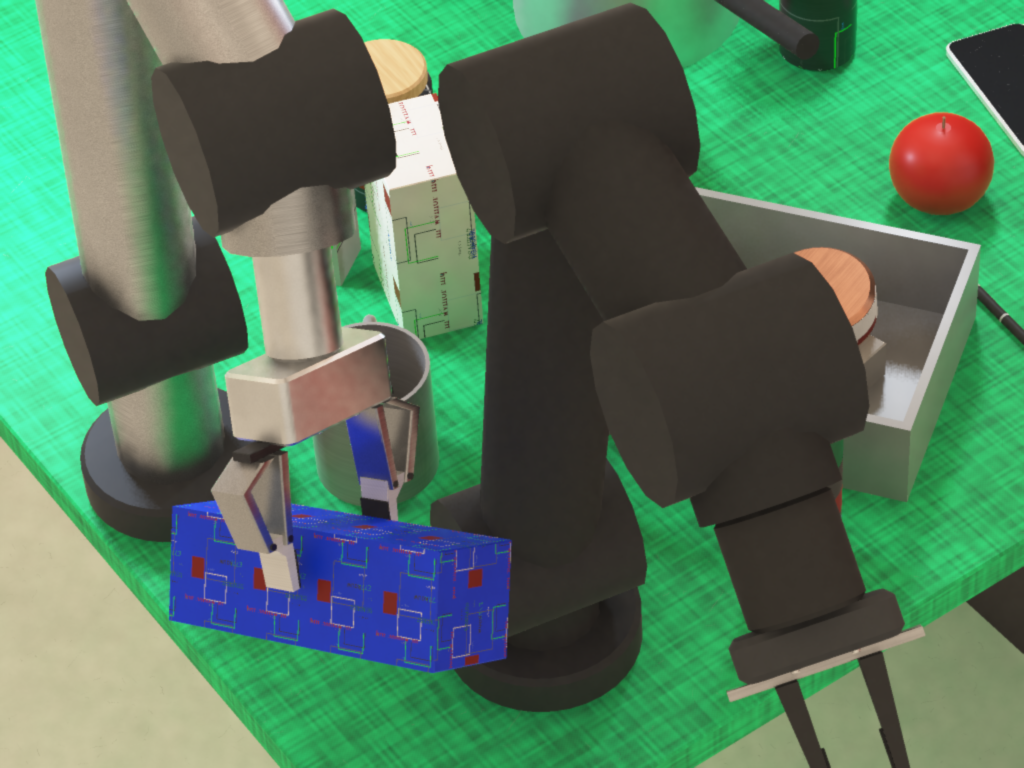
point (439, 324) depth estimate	8.2 feet
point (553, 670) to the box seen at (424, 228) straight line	1.3 feet
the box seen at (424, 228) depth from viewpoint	7.9 feet
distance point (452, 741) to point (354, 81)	1.8 feet
